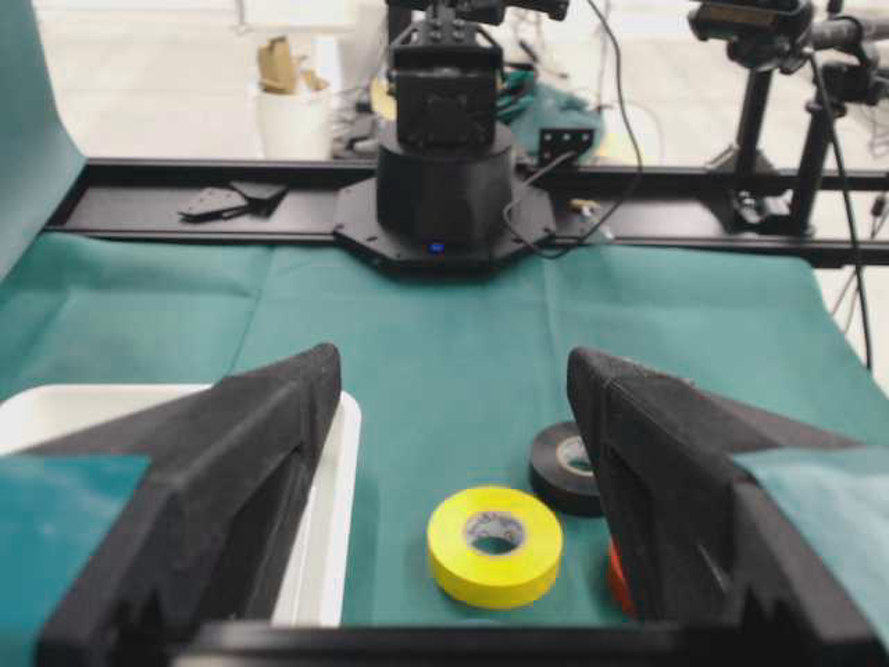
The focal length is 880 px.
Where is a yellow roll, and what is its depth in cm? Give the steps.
Position in the image: (510, 517)
Endpoints: (428, 547), (561, 547)
Apparent size = 561 - 428 = 133 px
Real size ~ 7.2 cm
Distance = focal length * real size / apparent size = 880 * 7.2 / 133 = 47.6 cm
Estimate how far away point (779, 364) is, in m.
0.67
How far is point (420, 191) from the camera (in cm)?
77.4
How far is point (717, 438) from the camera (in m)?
0.11
